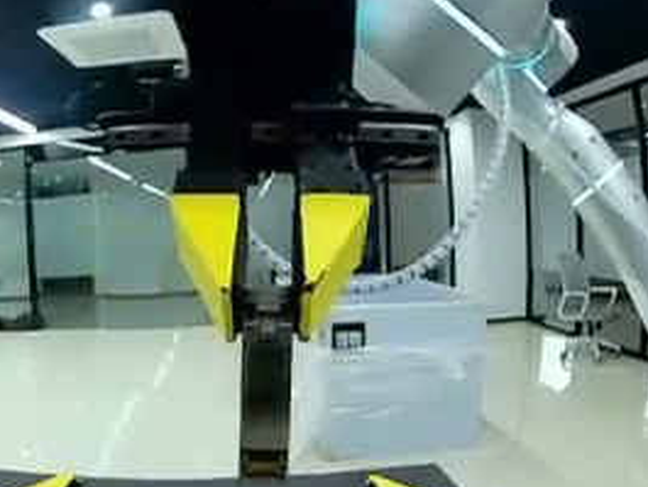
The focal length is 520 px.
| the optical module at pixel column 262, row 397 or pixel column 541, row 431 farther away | Pixel column 541, row 431 |
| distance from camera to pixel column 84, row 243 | 5.36 metres |
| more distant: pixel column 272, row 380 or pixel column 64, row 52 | Pixel column 64, row 52 |
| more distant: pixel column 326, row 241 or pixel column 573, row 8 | Pixel column 573, row 8 |
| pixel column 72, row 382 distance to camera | 3.44 metres |
